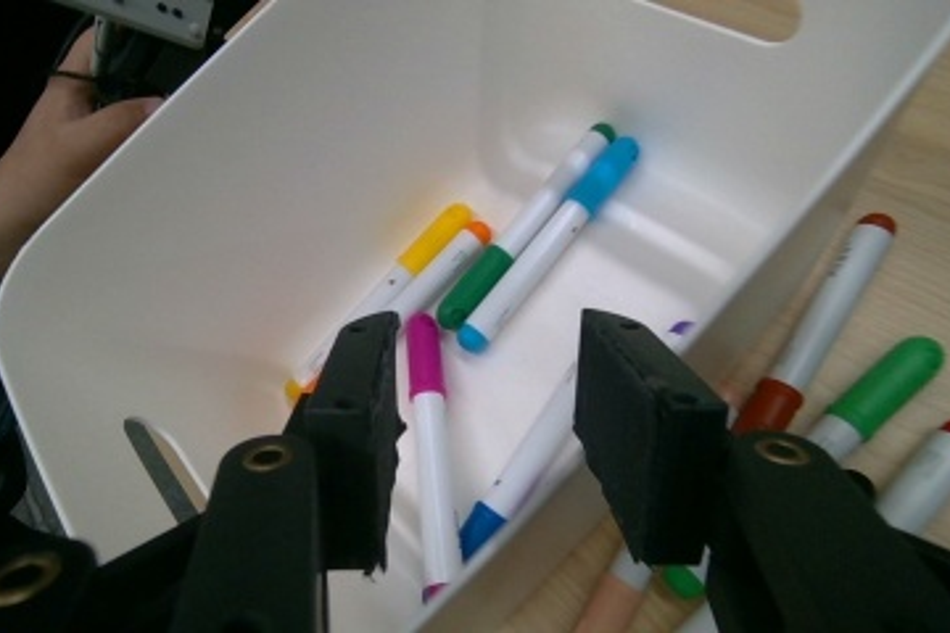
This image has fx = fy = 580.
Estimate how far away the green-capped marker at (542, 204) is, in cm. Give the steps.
True span ≈ 13.2 cm
Opposite edges: (441, 325), (609, 125)
Apparent span = sqrt((609 - 441)^2 + (325 - 125)^2) = 261 px
Depth = focal length * true span / apparent span = 580 * 13.2 / 261 = 29.3 cm
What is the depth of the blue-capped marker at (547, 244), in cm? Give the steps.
True span ≈ 13.0 cm
Opposite edges: (463, 347), (632, 141)
Apparent span = sqrt((632 - 463)^2 + (347 - 141)^2) = 266 px
Depth = focal length * true span / apparent span = 580 * 13.0 / 266 = 28.3 cm
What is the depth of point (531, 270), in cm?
28.3
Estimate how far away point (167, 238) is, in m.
0.225
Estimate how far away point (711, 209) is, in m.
0.264
